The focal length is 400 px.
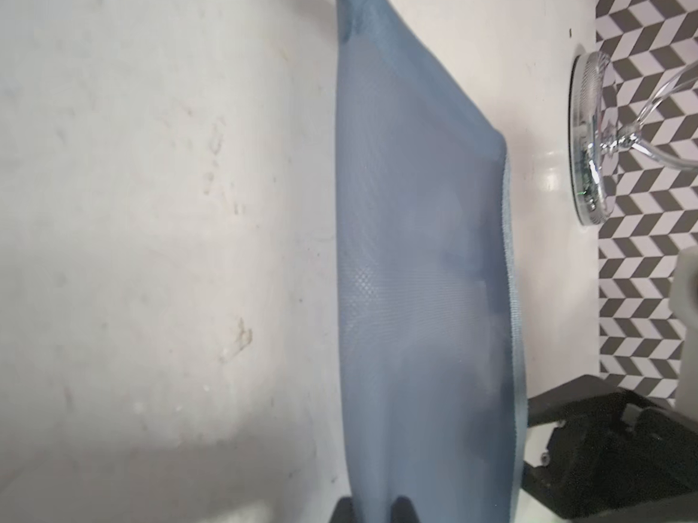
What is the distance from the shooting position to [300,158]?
0.096 m

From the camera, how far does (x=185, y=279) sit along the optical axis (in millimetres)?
74

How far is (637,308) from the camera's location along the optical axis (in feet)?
1.769

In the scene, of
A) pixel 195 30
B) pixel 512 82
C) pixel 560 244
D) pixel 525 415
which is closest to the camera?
pixel 195 30

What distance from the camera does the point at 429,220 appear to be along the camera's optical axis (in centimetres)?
12.9

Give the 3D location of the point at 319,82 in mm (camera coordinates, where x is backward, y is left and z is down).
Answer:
(-101, 7, -41)

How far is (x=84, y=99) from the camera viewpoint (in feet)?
0.202

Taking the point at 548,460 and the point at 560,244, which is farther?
the point at 560,244

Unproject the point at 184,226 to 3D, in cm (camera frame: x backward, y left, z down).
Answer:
(-7.4, 3.1, -0.6)

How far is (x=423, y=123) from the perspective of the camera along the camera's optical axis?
128 mm

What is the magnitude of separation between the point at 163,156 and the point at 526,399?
0.595ft

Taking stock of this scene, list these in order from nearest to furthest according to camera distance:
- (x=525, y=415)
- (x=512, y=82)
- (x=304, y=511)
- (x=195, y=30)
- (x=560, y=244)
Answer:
(x=195, y=30) → (x=304, y=511) → (x=525, y=415) → (x=512, y=82) → (x=560, y=244)

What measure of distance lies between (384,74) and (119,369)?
0.306 feet

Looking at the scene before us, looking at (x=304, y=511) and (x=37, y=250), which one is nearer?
(x=37, y=250)

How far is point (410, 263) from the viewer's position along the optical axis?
0.398 ft

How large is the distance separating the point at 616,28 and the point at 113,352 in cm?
63.0

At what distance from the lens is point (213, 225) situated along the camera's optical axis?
0.258 ft

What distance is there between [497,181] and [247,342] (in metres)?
0.136

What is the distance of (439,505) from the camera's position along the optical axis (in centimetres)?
13.7

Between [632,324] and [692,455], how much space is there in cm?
46.6

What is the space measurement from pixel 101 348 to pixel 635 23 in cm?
63.2

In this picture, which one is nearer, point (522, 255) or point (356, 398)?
point (356, 398)

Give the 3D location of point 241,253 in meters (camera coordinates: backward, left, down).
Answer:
(-0.084, 0.022, -0.001)
